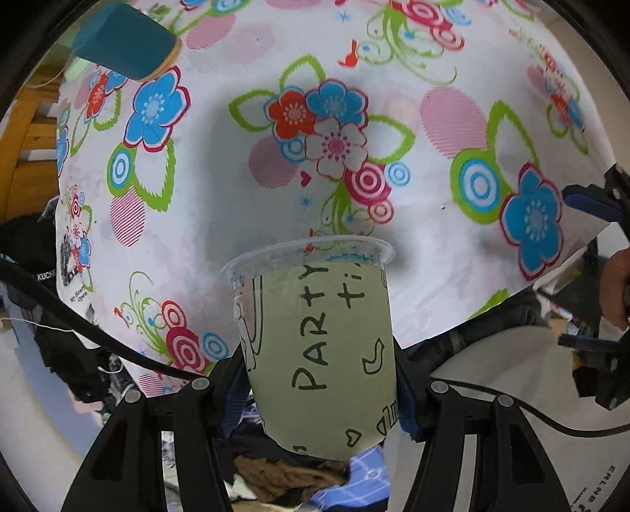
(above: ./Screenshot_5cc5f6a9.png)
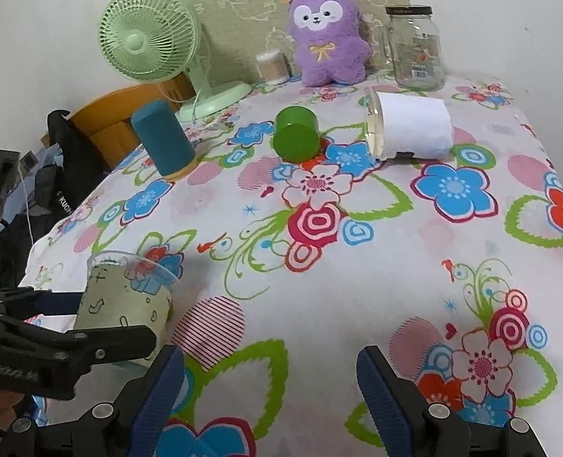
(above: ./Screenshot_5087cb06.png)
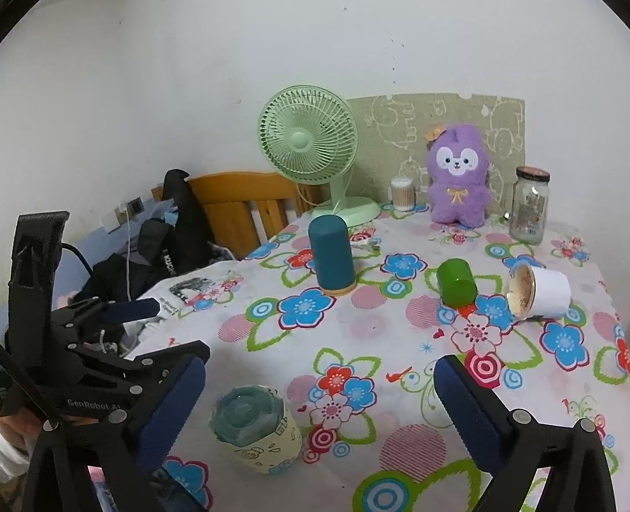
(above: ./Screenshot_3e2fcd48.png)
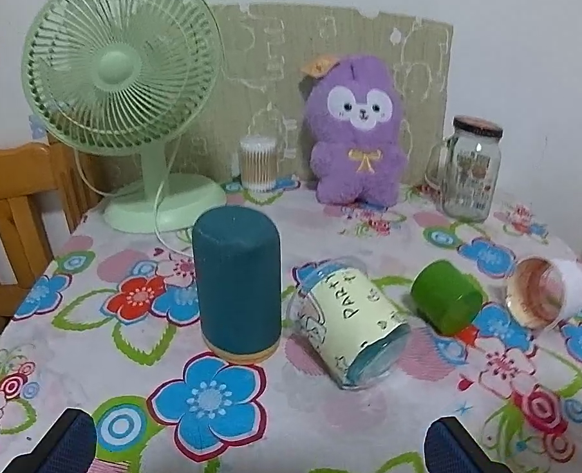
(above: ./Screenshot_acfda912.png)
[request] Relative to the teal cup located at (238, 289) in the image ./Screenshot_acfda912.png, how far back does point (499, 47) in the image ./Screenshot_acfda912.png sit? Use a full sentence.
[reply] The range offset of point (499, 47) in the image ./Screenshot_acfda912.png beyond the teal cup located at (238, 289) in the image ./Screenshot_acfda912.png is 29.3 centimeters.
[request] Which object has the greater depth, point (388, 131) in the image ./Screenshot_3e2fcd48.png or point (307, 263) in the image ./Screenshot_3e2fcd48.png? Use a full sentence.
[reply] As for point (388, 131) in the image ./Screenshot_3e2fcd48.png and point (307, 263) in the image ./Screenshot_3e2fcd48.png, the farther away is point (388, 131) in the image ./Screenshot_3e2fcd48.png.
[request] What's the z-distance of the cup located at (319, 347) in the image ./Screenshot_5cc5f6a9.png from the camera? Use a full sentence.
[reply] The depth of the cup located at (319, 347) in the image ./Screenshot_5cc5f6a9.png is 7.0 centimeters.
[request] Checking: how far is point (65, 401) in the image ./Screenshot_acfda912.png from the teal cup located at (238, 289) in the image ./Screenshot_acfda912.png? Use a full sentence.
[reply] A straight line from point (65, 401) in the image ./Screenshot_acfda912.png to the teal cup located at (238, 289) in the image ./Screenshot_acfda912.png would be 15.9 centimeters long.
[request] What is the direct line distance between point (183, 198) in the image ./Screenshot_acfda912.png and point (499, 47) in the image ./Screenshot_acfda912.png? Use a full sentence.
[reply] A string stretched from point (183, 198) in the image ./Screenshot_acfda912.png to point (499, 47) in the image ./Screenshot_acfda912.png would measure 57.0 centimeters.
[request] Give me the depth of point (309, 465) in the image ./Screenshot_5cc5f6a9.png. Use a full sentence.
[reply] Looking through the camera, point (309, 465) in the image ./Screenshot_5cc5f6a9.png is about 56.2 centimeters away.
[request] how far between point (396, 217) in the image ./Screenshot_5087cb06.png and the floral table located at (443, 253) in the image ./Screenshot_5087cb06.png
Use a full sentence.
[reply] As the crow flies, point (396, 217) in the image ./Screenshot_5087cb06.png to the floral table located at (443, 253) in the image ./Screenshot_5087cb06.png is 5.0 centimeters.
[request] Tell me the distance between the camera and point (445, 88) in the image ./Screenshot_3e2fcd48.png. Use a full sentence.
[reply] The photo places point (445, 88) in the image ./Screenshot_3e2fcd48.png at a depth of 48.6 centimeters.
